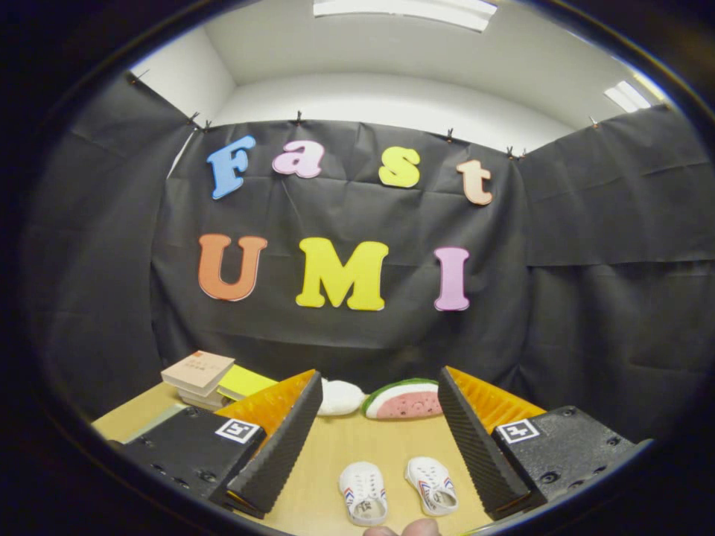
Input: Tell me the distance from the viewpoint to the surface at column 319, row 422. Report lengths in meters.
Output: Looking through the camera, the surface at column 319, row 422 is about 0.558 m away.
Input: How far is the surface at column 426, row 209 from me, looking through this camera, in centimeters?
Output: The depth of the surface at column 426, row 209 is 96.2 cm.
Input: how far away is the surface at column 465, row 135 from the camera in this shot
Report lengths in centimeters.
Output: The estimated depth of the surface at column 465, row 135 from the camera is 100.7 cm.
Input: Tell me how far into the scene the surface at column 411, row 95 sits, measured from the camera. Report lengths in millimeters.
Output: The depth of the surface at column 411, row 95 is 1018 mm.
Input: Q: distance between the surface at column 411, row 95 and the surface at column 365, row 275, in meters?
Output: Measured in 3D, the distance from the surface at column 411, row 95 to the surface at column 365, row 275 is 1.232 m.
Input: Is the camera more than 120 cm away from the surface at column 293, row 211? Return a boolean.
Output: false
